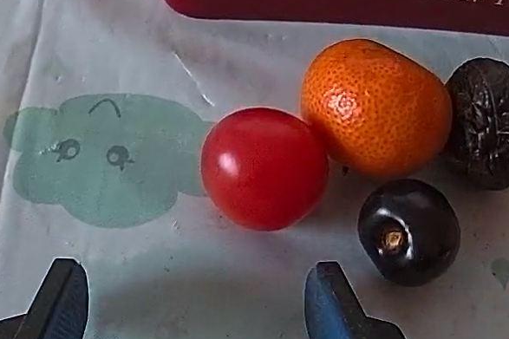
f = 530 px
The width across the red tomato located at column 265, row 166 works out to 3.1 cm.
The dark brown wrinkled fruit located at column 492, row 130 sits 12.4 cm from the camera.
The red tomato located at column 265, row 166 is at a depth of 12.1 cm.
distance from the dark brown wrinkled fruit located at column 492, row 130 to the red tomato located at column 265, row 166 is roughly 6.2 cm
